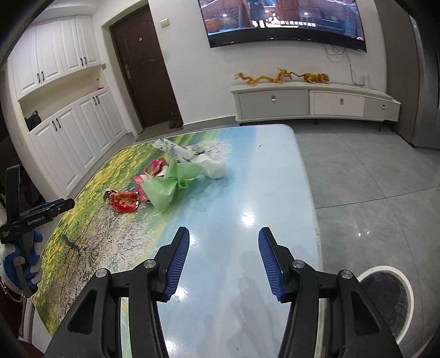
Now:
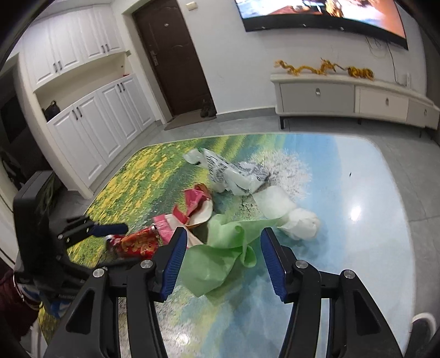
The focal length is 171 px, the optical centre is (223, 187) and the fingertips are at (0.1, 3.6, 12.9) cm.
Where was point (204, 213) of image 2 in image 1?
[162, 172]
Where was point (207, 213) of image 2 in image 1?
[164, 171]
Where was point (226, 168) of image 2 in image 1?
[175, 146]
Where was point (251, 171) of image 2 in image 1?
[190, 147]
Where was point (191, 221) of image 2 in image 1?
[155, 176]
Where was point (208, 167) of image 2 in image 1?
[166, 148]
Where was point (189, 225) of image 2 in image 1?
[153, 178]
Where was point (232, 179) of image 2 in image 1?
[179, 152]
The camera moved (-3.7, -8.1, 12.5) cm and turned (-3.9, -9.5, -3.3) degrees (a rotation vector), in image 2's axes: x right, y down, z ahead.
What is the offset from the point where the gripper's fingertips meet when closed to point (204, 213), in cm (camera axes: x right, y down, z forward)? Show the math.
In image 1: (162, 172)
Lens distortion: small
Corrected for the turn = (162, 172) rotated by (3.9, 9.5, 3.3) degrees = (193, 158)
Disparity in y = 158 - 213 = -55 px
Pixels from centre = 158 - 187 = -29 px
Depth = (focal length × move down - pixels from centre × move ahead) / disparity = (171 × (-8.1) - (-29) × 12.5) / (-55) = (-1385.1 - (-362.5)) / (-55) = -1022.6 / (-55) = 18.6 cm
Right of the camera = (x - centre x) × depth / focal length = (204 - 223) × 18.6 / 171 = -2.1 cm
Down from the camera = (y - centre y) × depth / focal length = (213 - 187) × 18.6 / 171 = 2.8 cm
Offset = (right, down, depth) - fingertips = (-2.1, 2.8, 18.6) - (0.1, 3.6, 12.9) = (-2.2, -0.8, 5.7) cm
Between the fingers? no
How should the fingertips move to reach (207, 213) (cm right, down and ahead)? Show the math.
In image 1: (164, 171)
Lens distortion: small
Corrected for the turn = (164, 171) rotated by (3.9, 9.5, 3.3) degrees = (195, 158)
Disparity in y = 158 - 213 = -55 px
Pixels from centre = 158 - 187 = -29 px
Depth = (focal length × move down - pixels from centre × move ahead) / disparity = (171 × (-8.1) - (-29) × 12.5) / (-55) = (-1385.1 - (-362.5)) / (-55) = -1022.6 / (-55) = 18.6 cm
Right of the camera = (x - centre x) × depth / focal length = (207 - 223) × 18.6 / 171 = -1.7 cm
Down from the camera = (y - centre y) × depth / focal length = (213 - 187) × 18.6 / 171 = 2.8 cm
Offset = (right, down, depth) - fingertips = (-1.7, 2.8, 18.6) - (0.1, 3.6, 12.9) = (-1.8, -0.8, 5.7) cm
Between the fingers? no
